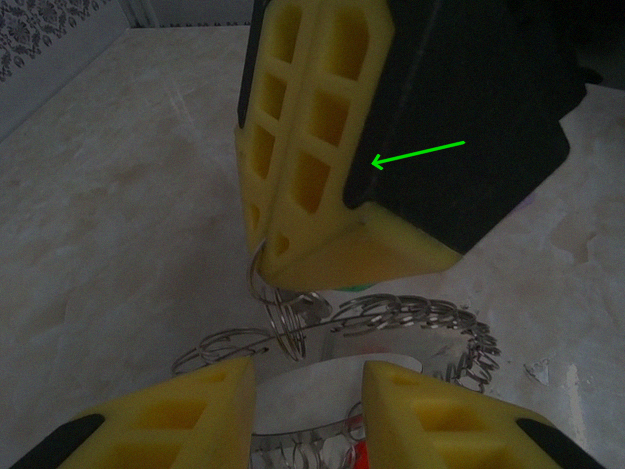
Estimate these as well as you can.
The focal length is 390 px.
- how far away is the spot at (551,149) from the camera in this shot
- 7.5 centimetres
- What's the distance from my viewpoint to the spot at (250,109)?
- 8.6 centimetres
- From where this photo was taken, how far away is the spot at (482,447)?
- 5.8 centimetres
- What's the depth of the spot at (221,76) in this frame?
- 50.4 centimetres
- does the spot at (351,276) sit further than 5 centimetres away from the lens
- Yep
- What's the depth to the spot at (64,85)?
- 56.2 centimetres
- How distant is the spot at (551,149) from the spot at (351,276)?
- 4.7 centimetres
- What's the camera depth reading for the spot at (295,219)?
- 7.3 centimetres
